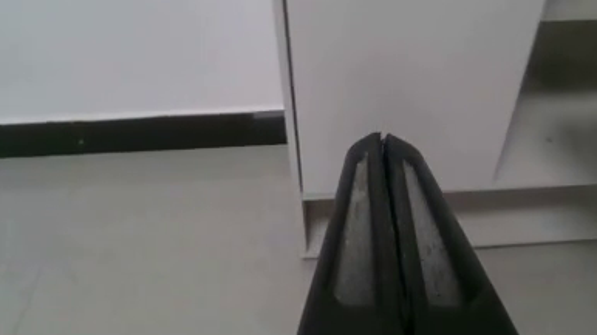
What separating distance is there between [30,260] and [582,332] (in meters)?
0.870

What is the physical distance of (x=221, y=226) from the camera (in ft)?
2.870

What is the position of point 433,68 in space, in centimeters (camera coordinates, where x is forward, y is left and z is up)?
(56.9, -15.5, 11.4)

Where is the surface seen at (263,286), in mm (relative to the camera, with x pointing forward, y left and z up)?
(789, 55, -187)

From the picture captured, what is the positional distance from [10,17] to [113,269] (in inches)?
17.10

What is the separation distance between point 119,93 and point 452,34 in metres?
0.626

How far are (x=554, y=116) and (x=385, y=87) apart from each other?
38.2 centimetres

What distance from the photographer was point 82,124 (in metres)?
0.958

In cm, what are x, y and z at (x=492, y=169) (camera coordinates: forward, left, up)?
(67.5, -26.8, -0.3)

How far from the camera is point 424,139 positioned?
63.8 centimetres

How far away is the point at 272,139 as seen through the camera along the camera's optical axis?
0.990m

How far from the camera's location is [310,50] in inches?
21.71

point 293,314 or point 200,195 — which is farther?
point 200,195

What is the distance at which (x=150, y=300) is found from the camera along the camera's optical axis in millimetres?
781

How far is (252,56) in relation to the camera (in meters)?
0.885

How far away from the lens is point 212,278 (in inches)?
31.59

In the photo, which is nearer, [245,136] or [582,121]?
[582,121]

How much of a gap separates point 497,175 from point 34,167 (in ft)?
2.746

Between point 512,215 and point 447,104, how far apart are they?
0.324 metres

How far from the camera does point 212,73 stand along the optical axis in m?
0.907
